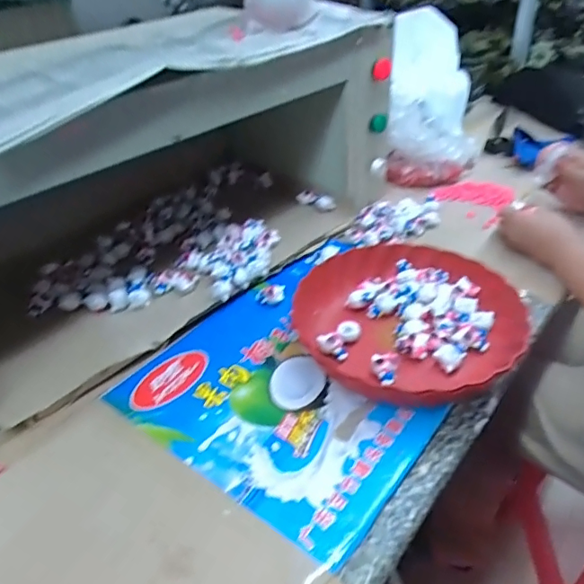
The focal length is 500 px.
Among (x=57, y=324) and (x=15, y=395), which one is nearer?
(x=15, y=395)

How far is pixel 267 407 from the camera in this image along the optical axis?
50.8 centimetres

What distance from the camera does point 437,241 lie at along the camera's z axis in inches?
29.80

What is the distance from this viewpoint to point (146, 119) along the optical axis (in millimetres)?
495

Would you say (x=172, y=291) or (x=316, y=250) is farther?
(x=316, y=250)

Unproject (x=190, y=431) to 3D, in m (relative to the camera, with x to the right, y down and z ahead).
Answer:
(-0.099, 0.135, 0.488)

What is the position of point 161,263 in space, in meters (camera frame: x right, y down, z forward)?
(-0.175, -0.038, 0.676)

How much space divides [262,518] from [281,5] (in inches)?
22.97

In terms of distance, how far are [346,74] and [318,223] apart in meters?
0.22

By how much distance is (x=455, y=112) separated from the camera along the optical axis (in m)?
1.08

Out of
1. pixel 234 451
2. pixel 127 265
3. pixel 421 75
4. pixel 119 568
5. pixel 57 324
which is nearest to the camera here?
pixel 119 568

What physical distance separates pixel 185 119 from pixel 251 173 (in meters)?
0.35

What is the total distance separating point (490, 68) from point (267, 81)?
0.85 m

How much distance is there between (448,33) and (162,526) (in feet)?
4.15

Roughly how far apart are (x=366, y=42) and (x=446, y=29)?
0.70m

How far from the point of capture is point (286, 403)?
1.678 ft

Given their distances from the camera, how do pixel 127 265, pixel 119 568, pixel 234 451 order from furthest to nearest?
pixel 127 265 → pixel 234 451 → pixel 119 568

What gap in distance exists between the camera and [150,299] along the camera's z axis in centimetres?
62.5

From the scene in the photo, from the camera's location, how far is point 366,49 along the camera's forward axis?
0.69 m

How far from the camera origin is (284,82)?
0.61 metres

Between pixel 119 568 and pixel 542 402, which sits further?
pixel 542 402

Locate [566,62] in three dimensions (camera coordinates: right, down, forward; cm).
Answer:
(75.3, -63.0, 138.4)

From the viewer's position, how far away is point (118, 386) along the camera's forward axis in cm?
54.2
